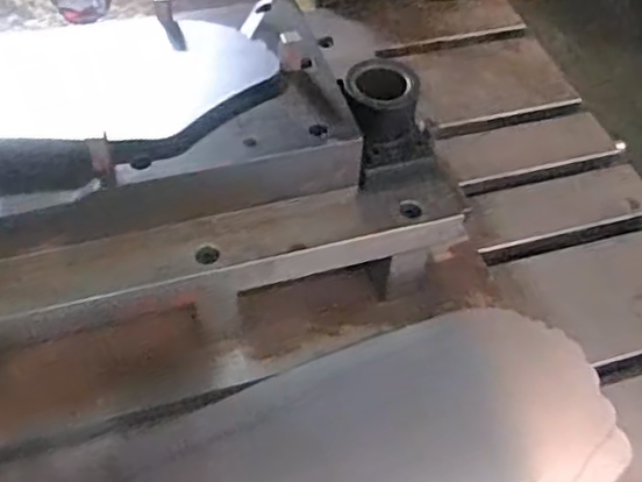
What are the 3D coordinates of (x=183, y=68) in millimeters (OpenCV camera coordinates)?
(-124, -154, 653)

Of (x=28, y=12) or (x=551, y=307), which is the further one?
(x=28, y=12)

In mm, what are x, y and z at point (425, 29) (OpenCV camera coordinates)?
(171, -343, 1182)

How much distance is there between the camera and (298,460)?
0.62 m

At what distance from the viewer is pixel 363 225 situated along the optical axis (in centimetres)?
66.5

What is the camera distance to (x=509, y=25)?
45.15 inches

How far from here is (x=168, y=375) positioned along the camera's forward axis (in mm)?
694

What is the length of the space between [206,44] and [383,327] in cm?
32.3

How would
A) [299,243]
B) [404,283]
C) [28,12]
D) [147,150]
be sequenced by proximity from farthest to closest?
1. [28,12]
2. [404,283]
3. [299,243]
4. [147,150]

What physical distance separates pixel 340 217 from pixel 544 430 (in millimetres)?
285

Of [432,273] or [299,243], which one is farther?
[432,273]

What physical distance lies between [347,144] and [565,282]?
0.34 meters

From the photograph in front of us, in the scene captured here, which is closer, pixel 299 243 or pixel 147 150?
pixel 147 150

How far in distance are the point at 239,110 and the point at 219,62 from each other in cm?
6.8

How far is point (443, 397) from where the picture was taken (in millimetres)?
668

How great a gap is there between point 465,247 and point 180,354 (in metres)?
0.33

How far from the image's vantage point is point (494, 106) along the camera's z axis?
3.339ft

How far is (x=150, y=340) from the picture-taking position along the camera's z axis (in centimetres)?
69.1

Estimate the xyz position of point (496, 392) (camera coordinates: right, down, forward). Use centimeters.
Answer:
(17.1, 14.8, 67.7)

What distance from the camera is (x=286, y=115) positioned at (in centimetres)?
61.5

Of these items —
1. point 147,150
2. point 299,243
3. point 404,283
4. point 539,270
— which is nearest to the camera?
point 147,150

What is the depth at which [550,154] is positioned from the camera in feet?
3.07

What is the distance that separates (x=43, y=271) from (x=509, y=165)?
23.47 inches
